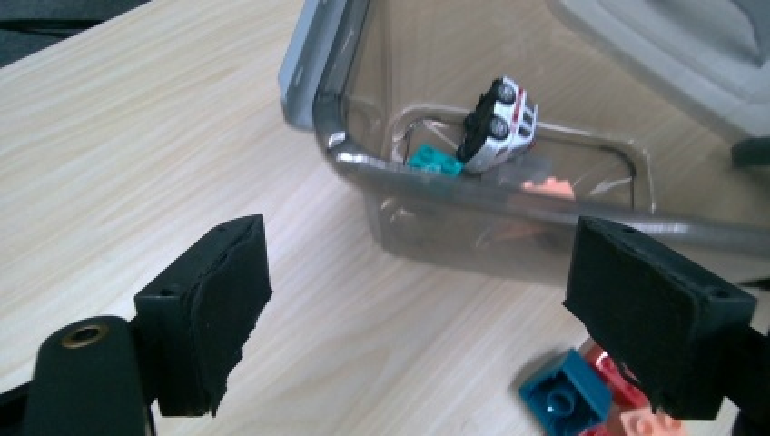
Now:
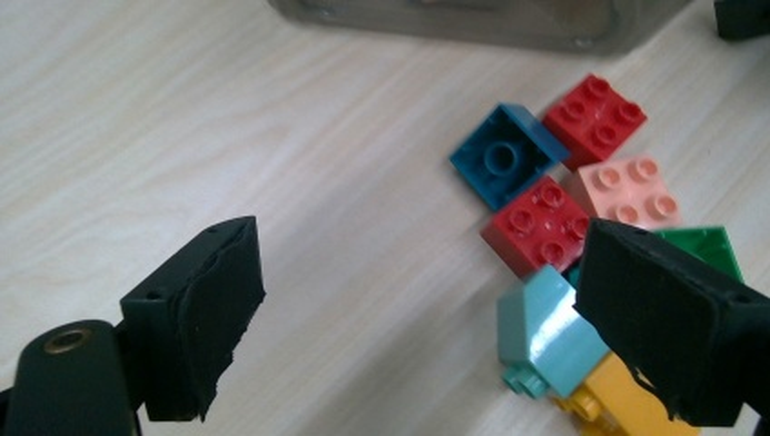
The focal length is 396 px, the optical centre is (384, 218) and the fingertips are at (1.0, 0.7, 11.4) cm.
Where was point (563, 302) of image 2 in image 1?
out of view
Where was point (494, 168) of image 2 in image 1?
[554, 407]
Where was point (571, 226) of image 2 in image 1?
out of view
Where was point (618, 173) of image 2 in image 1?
[652, 426]
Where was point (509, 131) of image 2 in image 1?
[566, 384]
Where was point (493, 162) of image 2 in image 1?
[553, 403]
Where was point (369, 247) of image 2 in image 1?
out of view
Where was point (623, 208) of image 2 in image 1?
out of view
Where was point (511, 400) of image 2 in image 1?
out of view
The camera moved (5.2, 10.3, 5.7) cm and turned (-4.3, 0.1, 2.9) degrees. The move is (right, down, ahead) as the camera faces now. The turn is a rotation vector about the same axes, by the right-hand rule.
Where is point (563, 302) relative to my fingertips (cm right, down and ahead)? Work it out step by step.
In image 1: out of view, so can't triangulate
Depth ≈ 12.9 cm
Right of the camera = (x − centre x) × depth ÷ focal length = (563 − 384) × 12.9 ÷ 396 = 5.8 cm
Down from the camera = (y − centre y) × depth ÷ focal length = (302 − 218) × 12.9 ÷ 396 = 2.7 cm
From the fingertips = (right, down, depth) − fingertips = (5.8, 2.7, 12.9) − (1.0, 0.7, 11.4) = (4.8, 2.0, 1.5) cm
Would closing now pinch that exact spot? no
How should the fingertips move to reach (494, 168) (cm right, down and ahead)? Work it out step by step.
In image 1: (554, 407)
Lens distortion: small
With the camera's turn undone = (554, 407) rotated by (4.3, -0.1, -2.9) degrees = (556, 363)
Disparity in y = 363 − 168 = 195 px
Pixels from centre = 363 − 218 = 145 px
Depth = (focal length × move down − pixels from centre × move ahead) ÷ disparity = (396 × 10.3 − 145 × 5.7) ÷ 195 = (4078.8 − 826.5) ÷ 195 = 3252.3 ÷ 195 = 16.7 cm
Right of the camera = (x − centre x) × depth ÷ focal length = (494 − 384) × 16.7 ÷ 396 = 4.6 cm
Down from the camera = (y − centre y) × depth ÷ focal length = (168 − 218) × 16.7 ÷ 396 = -2.1 cm
From the fingertips = (right, down, depth) − fingertips = (4.6, -2.1, 16.7) − (1.0, 0.7, 11.4) = (3.6, -2.8, 5.3) cm
Would closing now pinch that exact spot? no
